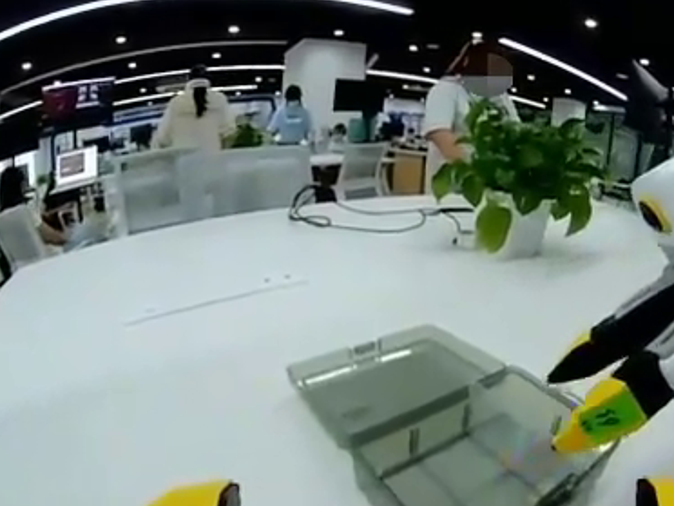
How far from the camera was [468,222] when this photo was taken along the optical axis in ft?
3.227

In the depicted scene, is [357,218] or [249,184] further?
[249,184]

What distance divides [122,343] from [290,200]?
864mm

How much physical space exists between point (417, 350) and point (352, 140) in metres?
3.861

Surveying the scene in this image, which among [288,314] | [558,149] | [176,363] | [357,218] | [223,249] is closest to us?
[176,363]

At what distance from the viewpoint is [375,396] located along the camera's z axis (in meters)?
0.292

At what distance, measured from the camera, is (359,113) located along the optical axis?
4020mm

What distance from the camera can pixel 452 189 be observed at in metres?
0.714

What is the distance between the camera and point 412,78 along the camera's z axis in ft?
18.518

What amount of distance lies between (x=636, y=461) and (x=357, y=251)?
0.606 m

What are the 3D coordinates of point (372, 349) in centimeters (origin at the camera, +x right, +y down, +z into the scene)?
(3.3, 9.2, 36.1)

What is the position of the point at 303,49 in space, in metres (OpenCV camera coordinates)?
(-0.678, -3.084, 5.259)

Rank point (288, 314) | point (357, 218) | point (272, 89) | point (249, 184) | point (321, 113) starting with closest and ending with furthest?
point (288, 314) → point (357, 218) → point (249, 184) → point (321, 113) → point (272, 89)

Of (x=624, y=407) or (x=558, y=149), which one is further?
(x=558, y=149)

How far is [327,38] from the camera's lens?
5209 mm

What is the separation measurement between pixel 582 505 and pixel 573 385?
6.19 inches

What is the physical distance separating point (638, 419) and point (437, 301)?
41.1 centimetres

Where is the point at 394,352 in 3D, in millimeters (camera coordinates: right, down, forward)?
(54, 96, 357)

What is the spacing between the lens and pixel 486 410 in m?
0.281

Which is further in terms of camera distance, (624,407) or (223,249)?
(223,249)

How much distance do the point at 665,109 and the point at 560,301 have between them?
2.092 metres

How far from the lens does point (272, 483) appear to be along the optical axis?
0.240 metres

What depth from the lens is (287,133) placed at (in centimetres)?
374.6
